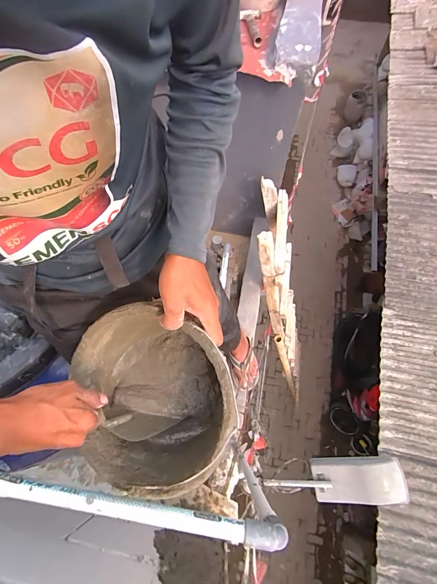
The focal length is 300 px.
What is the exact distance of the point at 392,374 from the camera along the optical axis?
200.1 cm

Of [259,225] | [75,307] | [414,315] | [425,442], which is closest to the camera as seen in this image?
[75,307]

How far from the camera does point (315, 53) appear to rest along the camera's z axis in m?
0.86

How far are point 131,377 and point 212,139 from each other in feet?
1.26

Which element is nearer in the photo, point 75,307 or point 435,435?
point 75,307

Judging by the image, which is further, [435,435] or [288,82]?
[435,435]

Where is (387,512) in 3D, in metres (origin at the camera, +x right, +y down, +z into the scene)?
(0.931, 1.211, 1.676)

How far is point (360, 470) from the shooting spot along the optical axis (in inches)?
42.91

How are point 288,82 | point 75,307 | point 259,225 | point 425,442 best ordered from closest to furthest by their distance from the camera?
point 75,307 < point 288,82 < point 259,225 < point 425,442

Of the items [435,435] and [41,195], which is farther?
[435,435]

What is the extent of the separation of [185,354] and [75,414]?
190mm

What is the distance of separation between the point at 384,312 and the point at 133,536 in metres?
2.03

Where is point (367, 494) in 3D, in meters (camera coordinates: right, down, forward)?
(0.509, 0.694, 1.041)

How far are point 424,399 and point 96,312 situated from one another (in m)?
2.16

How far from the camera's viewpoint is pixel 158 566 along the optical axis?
694 millimetres

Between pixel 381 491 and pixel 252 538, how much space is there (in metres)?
0.84

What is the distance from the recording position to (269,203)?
1280 millimetres

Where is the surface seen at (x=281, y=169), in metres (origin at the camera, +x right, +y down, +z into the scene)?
(0.247, -0.480, 1.193)

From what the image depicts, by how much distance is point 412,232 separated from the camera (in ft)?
7.56

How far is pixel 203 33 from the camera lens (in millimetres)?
290

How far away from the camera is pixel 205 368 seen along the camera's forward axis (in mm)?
496

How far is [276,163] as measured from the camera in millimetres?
1168

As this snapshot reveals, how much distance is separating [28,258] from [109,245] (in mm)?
119
